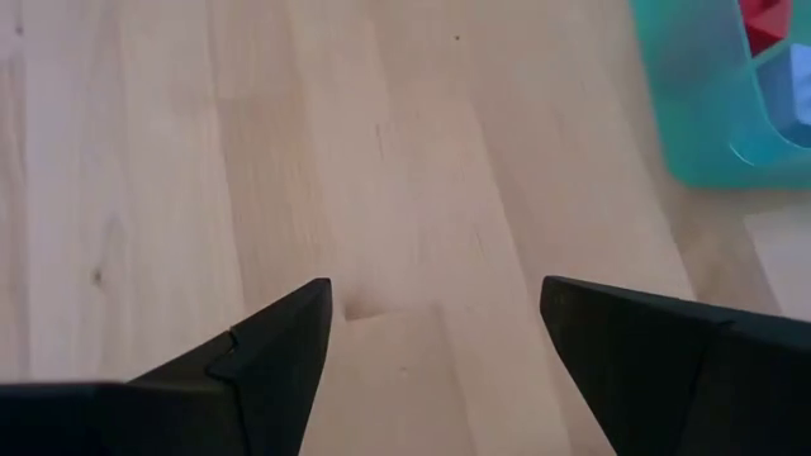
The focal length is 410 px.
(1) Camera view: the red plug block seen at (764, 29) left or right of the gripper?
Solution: Right.
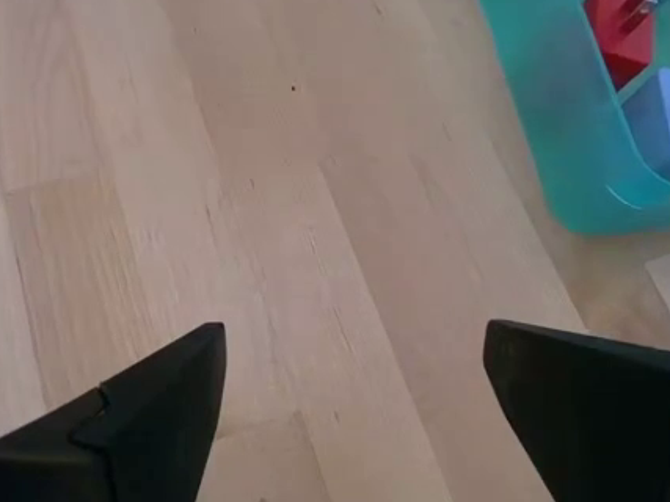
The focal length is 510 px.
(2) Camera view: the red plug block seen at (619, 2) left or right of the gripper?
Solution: Right.
